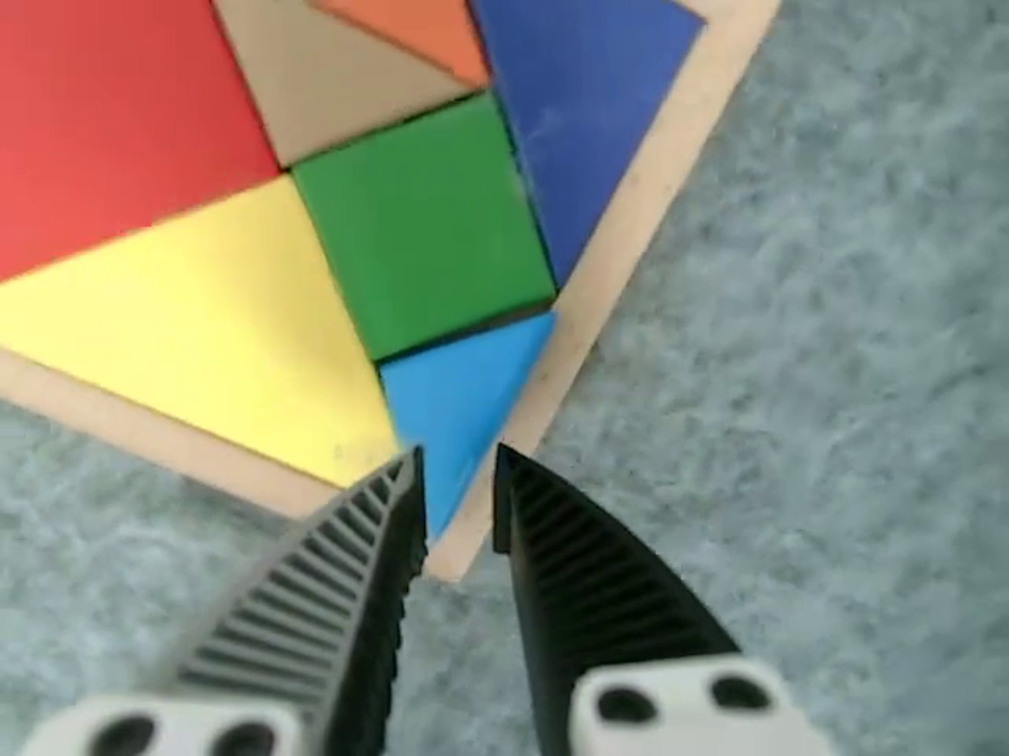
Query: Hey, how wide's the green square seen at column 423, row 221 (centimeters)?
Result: About 3.5 cm.
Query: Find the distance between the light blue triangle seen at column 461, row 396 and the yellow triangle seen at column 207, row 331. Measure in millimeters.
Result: 46 mm
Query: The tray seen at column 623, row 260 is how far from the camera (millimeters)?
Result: Its depth is about 123 mm.
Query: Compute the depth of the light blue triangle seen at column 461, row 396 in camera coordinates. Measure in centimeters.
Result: I'd say 13.0 cm.
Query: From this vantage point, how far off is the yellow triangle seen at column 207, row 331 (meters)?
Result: Estimated at 0.127 m.
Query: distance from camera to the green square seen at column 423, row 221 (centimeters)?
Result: I'd say 12.0 cm.
